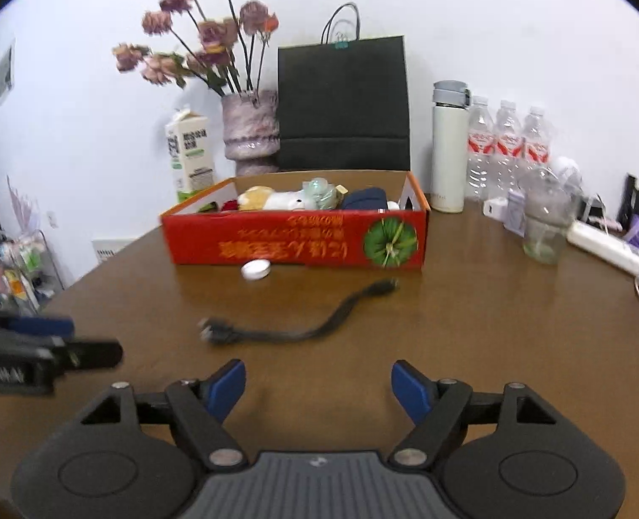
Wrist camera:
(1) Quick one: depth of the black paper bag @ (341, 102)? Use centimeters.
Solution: 53.8 cm
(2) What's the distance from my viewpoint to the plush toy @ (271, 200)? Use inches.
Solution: 18.5 in
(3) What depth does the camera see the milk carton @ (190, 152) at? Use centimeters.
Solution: 57.2 cm
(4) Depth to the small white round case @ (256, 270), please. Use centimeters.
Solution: 34.9 cm
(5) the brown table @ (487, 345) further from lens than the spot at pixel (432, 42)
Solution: No
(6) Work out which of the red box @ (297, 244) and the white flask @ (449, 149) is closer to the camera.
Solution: The red box
